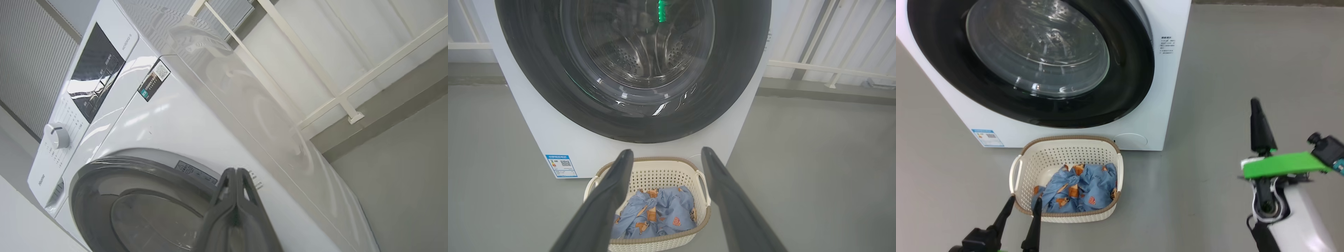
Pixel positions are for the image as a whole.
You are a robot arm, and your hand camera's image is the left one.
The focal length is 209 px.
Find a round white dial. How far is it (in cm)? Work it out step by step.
Pixel: (56, 135)
Endpoints: (54, 122), (58, 148)
Apparent size = √((58 - 54)² + (148 - 122)²) = 26 px
Actual size ≈ 5.3 cm
Depth = focal length × actual size / apparent size = 209 × 5.3 / 26 = 42.6 cm
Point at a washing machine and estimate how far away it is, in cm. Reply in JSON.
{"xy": [196, 128], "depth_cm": 32.4}
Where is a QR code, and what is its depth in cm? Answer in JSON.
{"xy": [161, 71], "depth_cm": 30.7}
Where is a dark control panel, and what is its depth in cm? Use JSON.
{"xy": [94, 74], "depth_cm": 35.3}
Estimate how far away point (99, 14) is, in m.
0.321
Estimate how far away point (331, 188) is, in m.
0.533
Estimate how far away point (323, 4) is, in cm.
87.7
